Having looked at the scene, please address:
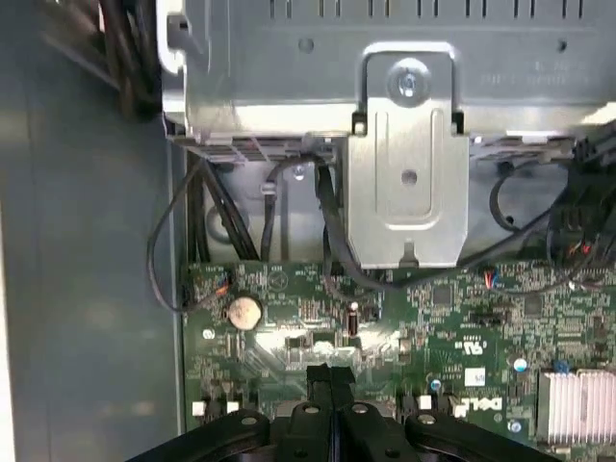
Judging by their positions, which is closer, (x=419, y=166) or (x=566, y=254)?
(x=419, y=166)

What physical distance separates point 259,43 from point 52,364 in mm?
136

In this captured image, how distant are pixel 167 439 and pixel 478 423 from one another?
0.196 meters

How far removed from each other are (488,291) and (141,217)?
0.686 ft

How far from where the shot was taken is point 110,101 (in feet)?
0.519

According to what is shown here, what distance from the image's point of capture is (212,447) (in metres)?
0.092

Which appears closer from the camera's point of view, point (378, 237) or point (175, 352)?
point (378, 237)

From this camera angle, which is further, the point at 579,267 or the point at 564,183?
the point at 564,183

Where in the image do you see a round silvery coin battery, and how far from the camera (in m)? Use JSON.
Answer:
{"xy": [243, 309], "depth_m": 0.234}

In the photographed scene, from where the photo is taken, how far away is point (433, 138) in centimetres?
15.1

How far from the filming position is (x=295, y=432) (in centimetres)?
9.5

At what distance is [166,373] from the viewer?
0.725 ft

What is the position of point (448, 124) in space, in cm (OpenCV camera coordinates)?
(5.6, -4.4, 15.1)

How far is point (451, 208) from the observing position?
0.153m

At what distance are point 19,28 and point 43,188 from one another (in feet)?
0.149

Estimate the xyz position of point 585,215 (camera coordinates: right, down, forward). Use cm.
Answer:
(12.5, -0.9, 17.0)

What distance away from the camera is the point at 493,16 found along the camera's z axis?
0.487 feet

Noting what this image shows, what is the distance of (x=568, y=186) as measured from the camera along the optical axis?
0.187m
